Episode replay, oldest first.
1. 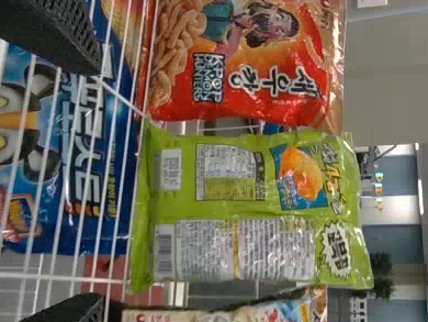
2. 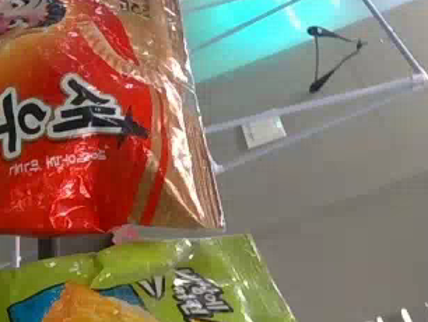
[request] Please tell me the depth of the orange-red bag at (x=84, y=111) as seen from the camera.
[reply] Along the camera's viewing axis, the orange-red bag at (x=84, y=111) is 8.1 in out.
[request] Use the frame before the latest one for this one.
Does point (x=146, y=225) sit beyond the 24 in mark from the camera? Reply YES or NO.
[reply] NO
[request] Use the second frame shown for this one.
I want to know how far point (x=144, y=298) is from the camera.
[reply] The camera depth at point (x=144, y=298) is 6.8 in.
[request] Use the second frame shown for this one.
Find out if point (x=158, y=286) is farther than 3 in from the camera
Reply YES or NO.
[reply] YES
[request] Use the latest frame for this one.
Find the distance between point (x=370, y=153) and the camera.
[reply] The range from the camera to point (x=370, y=153) is 59.6 in.
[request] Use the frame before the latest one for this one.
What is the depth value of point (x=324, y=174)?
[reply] The distance between the lens and point (x=324, y=174) is 16.6 in.
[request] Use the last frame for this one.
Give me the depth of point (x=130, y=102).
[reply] The distance between the camera and point (x=130, y=102) comes out to 8.4 in.
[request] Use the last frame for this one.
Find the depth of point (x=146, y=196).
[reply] The range from the camera to point (x=146, y=196) is 7.9 in.
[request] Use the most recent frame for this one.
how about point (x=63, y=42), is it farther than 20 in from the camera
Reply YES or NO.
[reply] NO
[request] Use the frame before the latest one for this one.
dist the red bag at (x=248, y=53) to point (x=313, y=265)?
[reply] From the red bag at (x=248, y=53) to point (x=313, y=265) it is 8.7 in.
